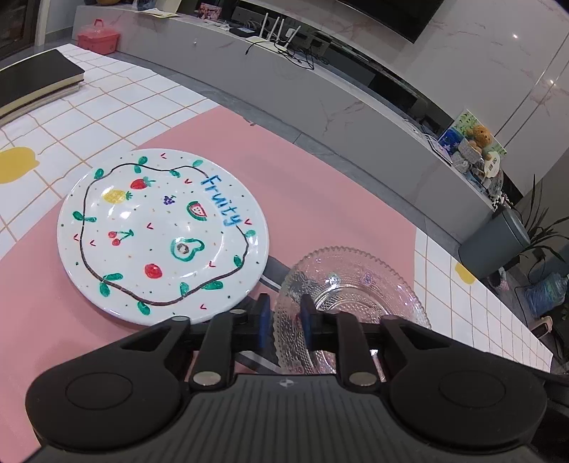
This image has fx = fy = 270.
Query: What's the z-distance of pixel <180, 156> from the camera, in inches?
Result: 7.9
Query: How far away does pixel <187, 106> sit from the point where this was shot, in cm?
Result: 27.0
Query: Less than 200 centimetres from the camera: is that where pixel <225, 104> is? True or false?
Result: True
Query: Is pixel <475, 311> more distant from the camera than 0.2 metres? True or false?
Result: True
